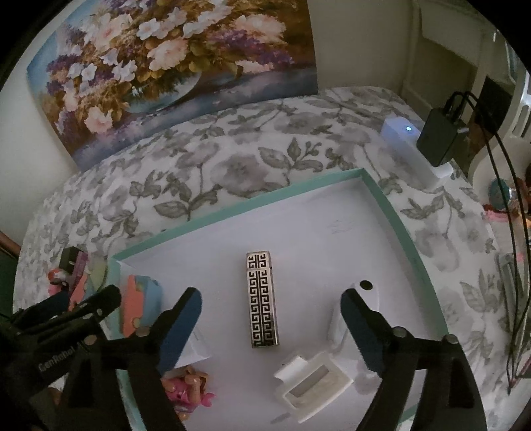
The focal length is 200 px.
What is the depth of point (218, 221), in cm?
19.1
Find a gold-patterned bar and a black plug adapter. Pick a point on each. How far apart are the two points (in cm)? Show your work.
Gold-patterned bar: pixel (264, 330), depth ~ 14.3 cm
Black plug adapter: pixel (434, 149), depth ~ 16.2 cm
Offset across the image ~ 25.8 cm
Depth offset = 16.2 - 14.3 = 1.9 cm
Straight-line distance = sqrt(offset across the image**2 + depth offset**2) = sqrt(25.8**2 + 1.9**2) = 25.9 cm
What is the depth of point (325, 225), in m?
0.19
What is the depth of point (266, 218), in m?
0.20
